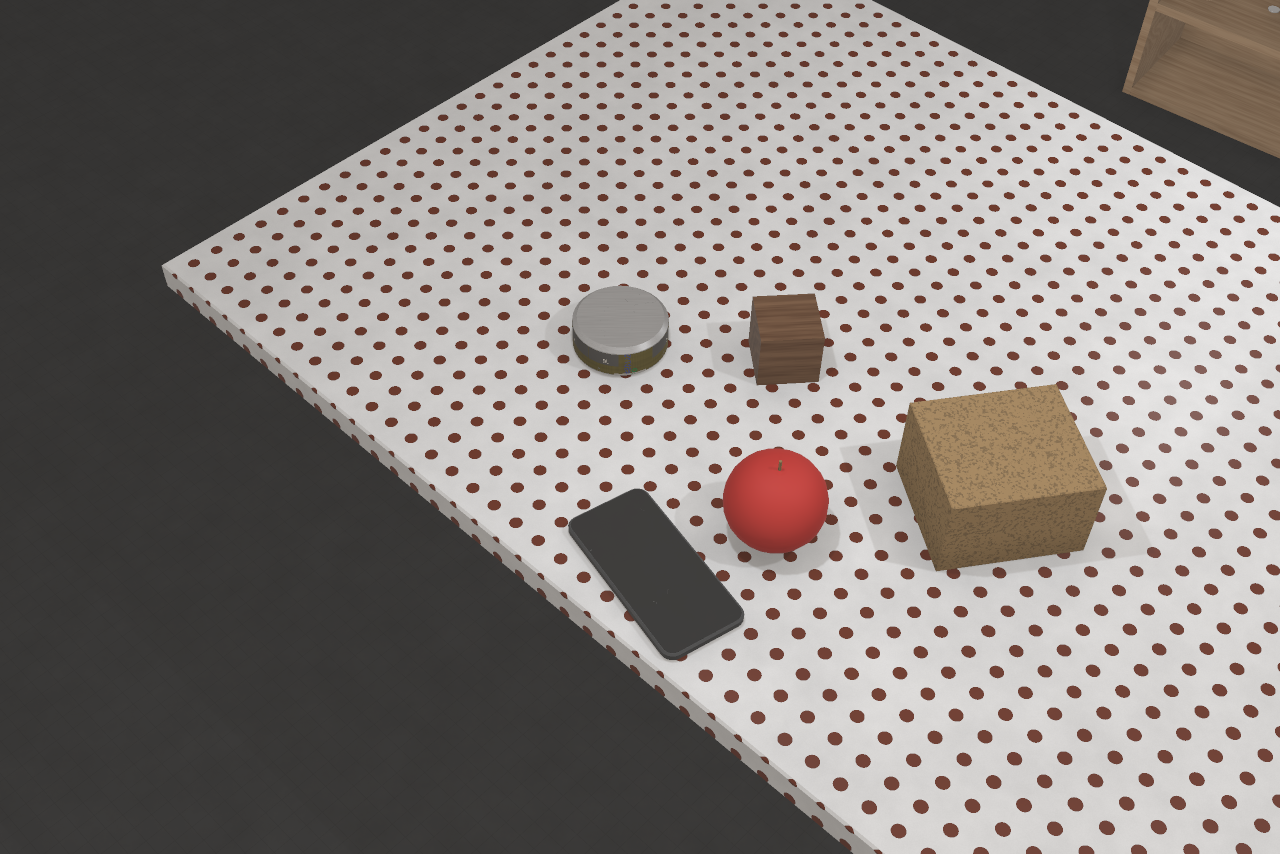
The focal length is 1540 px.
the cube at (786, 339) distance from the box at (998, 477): 23 cm
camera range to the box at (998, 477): 117 cm
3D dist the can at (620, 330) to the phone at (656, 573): 24 cm
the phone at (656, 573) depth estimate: 120 cm
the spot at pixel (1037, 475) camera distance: 117 cm
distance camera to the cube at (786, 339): 130 cm
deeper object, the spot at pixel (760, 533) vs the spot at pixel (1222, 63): the spot at pixel (1222, 63)
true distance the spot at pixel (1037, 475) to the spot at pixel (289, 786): 113 cm
